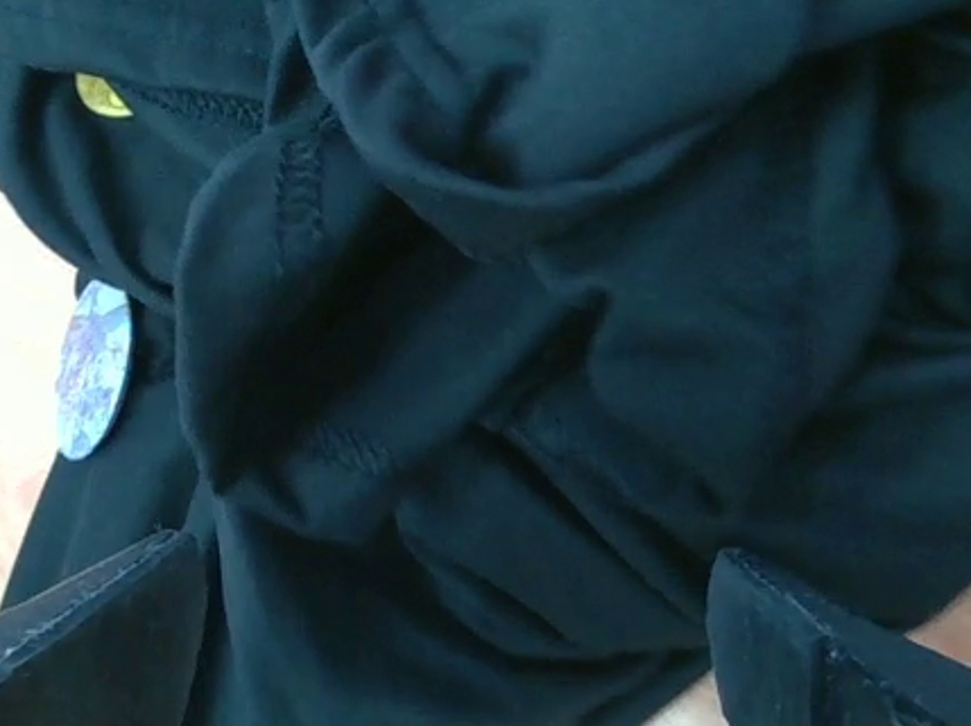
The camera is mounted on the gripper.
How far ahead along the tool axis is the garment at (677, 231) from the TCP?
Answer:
Roughly 1.1 inches ahead of the tips.
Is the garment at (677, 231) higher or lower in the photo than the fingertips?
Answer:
In the photo, the garment at (677, 231) appears higher than the fingertips.
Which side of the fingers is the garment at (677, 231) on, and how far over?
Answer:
I'd say 1.3 inches to the right.
